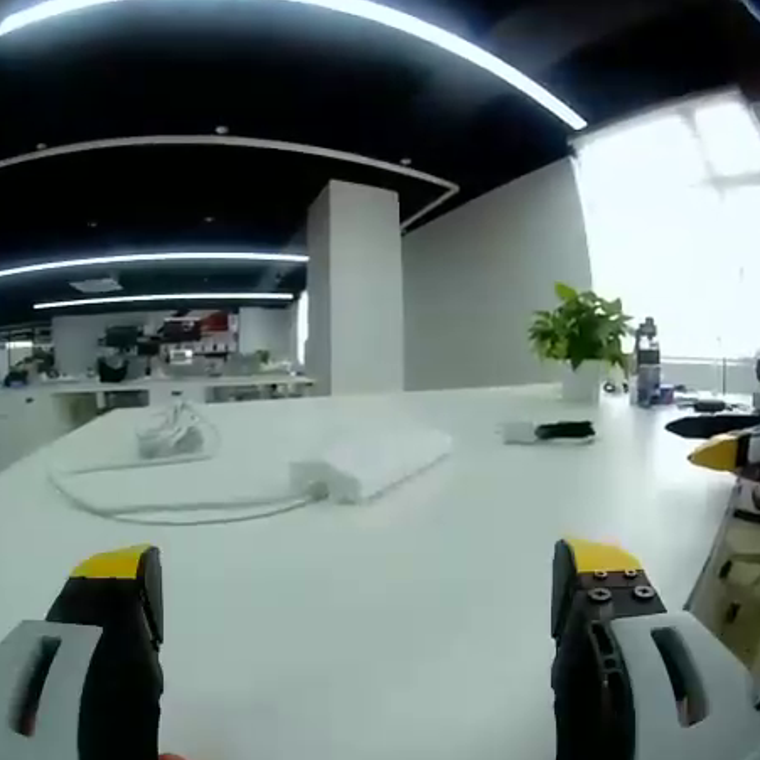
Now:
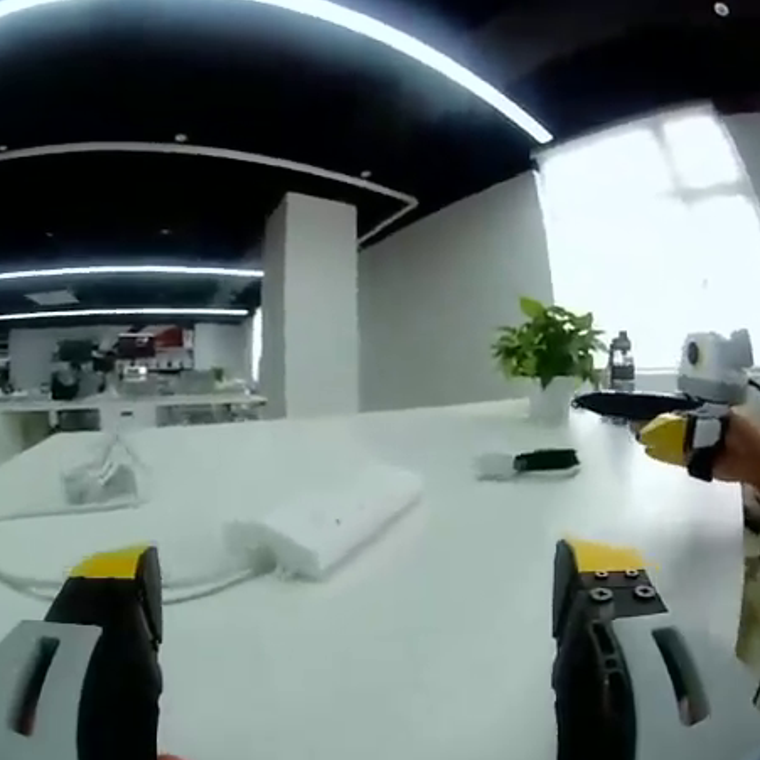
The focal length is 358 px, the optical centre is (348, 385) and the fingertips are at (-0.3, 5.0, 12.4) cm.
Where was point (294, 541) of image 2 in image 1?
[344, 475]
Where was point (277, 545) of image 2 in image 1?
[330, 480]
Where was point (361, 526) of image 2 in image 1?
[399, 469]
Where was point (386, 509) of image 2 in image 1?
[421, 458]
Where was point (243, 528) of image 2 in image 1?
[306, 465]
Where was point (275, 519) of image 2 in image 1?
[330, 459]
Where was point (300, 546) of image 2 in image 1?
[348, 479]
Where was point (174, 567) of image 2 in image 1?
[248, 492]
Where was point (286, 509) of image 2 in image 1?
[338, 452]
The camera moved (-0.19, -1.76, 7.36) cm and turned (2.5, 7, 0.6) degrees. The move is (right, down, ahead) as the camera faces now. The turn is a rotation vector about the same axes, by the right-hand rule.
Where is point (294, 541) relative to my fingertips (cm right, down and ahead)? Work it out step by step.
In image 1: (344, 475)
Lens distortion: too large to triangulate
Depth: about 23.0 cm
Right of the camera: about -3.8 cm
Down from the camera: about 10.9 cm
Offset = (right, down, depth) - fingertips = (-3.8, 10.9, 23.0) - (-0.3, 5.0, 12.4) = (-3.5, 5.9, 10.6) cm
Is that point where the fingertips would close? no
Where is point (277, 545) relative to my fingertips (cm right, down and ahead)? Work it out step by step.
In image 1: (330, 480)
Lens distortion: too large to triangulate
Depth: about 23.8 cm
Right of the camera: about -5.2 cm
Down from the camera: about 11.6 cm
Offset = (right, down, depth) - fingertips = (-5.2, 11.6, 23.8) - (-0.3, 5.0, 12.4) = (-4.9, 6.6, 11.4) cm
Is that point where the fingertips would close? no
